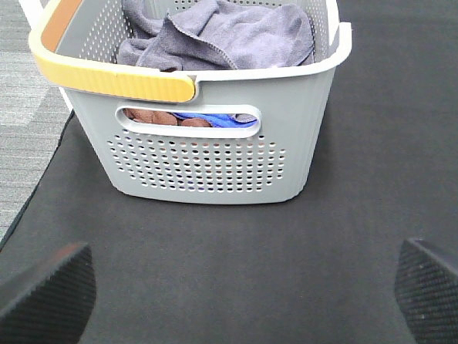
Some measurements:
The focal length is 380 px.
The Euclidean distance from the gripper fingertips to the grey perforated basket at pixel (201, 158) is 24.3 centimetres.
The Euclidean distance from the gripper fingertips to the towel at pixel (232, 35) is 44.4 centimetres.
